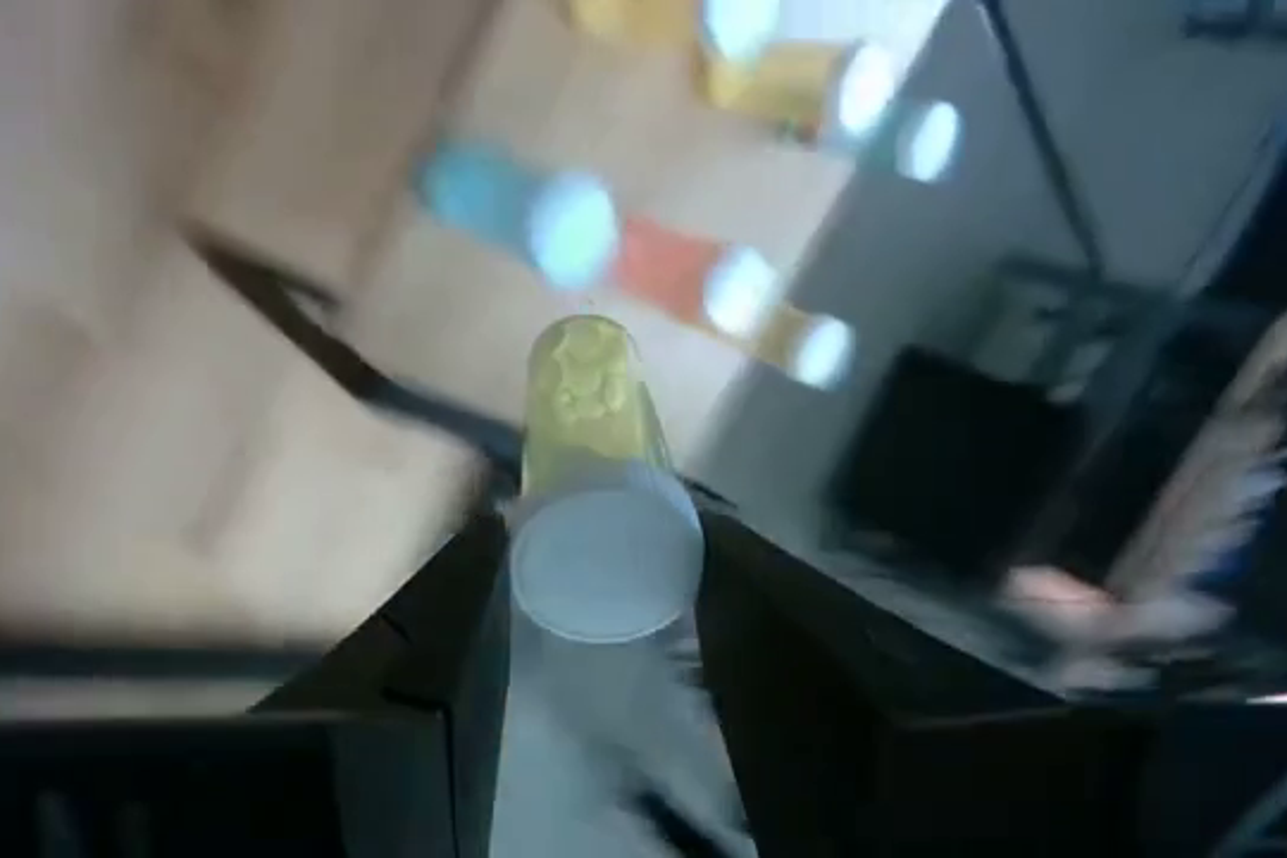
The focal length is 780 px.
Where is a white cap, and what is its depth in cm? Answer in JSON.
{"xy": [575, 218], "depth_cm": 20.0}
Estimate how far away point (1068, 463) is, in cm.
212.2
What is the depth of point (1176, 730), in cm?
3.8
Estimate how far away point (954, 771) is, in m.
0.053
